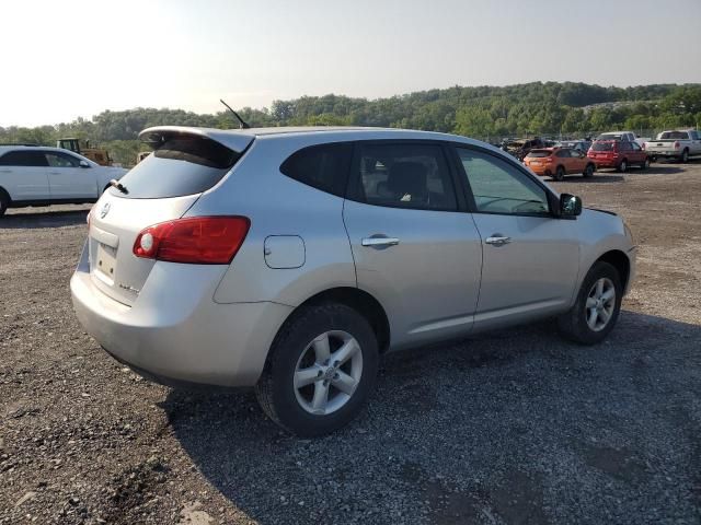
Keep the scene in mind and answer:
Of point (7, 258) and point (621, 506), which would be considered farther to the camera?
point (7, 258)

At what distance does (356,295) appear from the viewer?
346 centimetres

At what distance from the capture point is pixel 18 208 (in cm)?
1538

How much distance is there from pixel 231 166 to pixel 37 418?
6.50 feet

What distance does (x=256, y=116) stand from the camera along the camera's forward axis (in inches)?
667

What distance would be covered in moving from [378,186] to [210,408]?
1759 millimetres

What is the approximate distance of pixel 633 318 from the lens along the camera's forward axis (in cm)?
574

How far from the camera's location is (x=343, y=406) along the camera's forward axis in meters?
3.41

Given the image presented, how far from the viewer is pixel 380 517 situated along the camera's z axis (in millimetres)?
2660

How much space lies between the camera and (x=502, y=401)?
3855 mm

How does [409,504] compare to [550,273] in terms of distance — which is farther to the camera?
[550,273]

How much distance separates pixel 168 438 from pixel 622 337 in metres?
3.91

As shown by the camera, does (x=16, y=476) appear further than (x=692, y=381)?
No

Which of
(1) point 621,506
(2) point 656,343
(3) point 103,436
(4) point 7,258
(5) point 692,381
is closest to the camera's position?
(1) point 621,506

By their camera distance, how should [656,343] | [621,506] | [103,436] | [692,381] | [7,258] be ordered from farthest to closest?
[7,258]
[656,343]
[692,381]
[103,436]
[621,506]

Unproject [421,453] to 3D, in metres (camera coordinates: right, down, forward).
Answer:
(0.39, 1.05, 3.22)

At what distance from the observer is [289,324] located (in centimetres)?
314

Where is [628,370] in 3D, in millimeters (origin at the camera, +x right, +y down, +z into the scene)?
(2088, 811, 4418)

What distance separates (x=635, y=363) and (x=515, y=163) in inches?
71.5

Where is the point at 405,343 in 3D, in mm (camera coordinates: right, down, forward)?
(351, 518, 3732)

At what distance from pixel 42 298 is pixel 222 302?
4518 millimetres

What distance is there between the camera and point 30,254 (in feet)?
30.5

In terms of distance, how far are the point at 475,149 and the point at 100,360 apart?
324 centimetres
